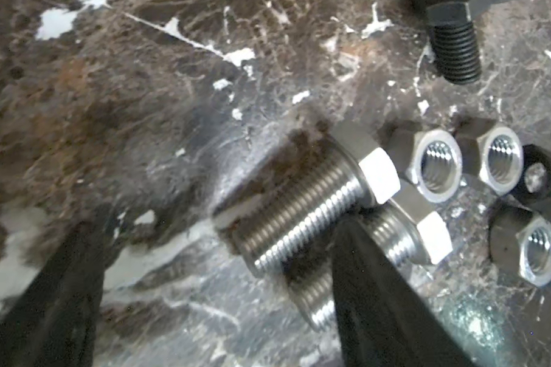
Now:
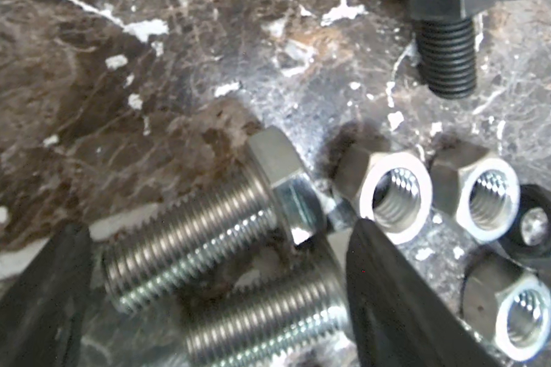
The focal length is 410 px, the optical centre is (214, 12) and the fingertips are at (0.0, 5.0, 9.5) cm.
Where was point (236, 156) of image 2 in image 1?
[313, 149]
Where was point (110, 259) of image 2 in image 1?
[240, 240]
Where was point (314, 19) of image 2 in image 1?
[356, 34]
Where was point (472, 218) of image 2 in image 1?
[492, 175]
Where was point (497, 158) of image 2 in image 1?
[503, 126]
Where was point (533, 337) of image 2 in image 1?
[547, 266]
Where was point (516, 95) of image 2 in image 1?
[506, 76]
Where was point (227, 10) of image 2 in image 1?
[294, 34]
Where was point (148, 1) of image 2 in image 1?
[238, 34]
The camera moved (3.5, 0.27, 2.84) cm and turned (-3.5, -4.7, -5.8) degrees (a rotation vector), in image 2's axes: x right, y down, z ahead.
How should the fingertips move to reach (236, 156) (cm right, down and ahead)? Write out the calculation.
Same point in image 1: (313, 149)
Lens distortion: small
Without the rotation = (313, 149) rotated by (3.5, 4.7, 5.8) degrees = (334, 135)
Parallax in x = 334 − 236 = 98 px
Pixels from centre = 334 − 214 = 120 px
Depth = (focal length × move right − pixels from centre × move ahead) ÷ parallax = (410 × 3.5 − 120 × 2.84) ÷ 98 = (1435 − 340.8) ÷ 98 = 1094.2 ÷ 98 = 11.2 cm
Right of the camera ≈ 0.6 cm
Down from the camera ≈ 3.7 cm
From the fingertips = (right, down, depth) − fingertips = (0.6, 3.7, 11.2) − (0.0, 5.0, 9.5) = (0.6, -1.3, 1.7) cm
Between the fingers? no
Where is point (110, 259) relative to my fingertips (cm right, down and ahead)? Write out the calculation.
Same point in image 1: (240, 240)
Lens distortion: small
Without the rotation = (240, 240) rotated by (3.5, 4.7, 5.8) degrees = (251, 213)
Parallax in x = 251 − 110 = 141 px
Pixels from centre = 251 − 214 = 37 px
Depth = (focal length × move right − pixels from centre × move ahead) ÷ parallax = (410 × 3.5 − 37 × 2.84) ÷ 141 = (1435 − 105.08) ÷ 141 = 1329.92 ÷ 141 = 9.4 cm
Right of the camera ≈ -2.4 cm
Down from the camera ≈ 5.3 cm
From the fingertips = (right, down, depth) − fingertips = (-2.4, 5.3, 9.4) − (0.0, 5.0, 9.5) = (-2.4, 0.3, -0.1) cm
Between the fingers? maybe
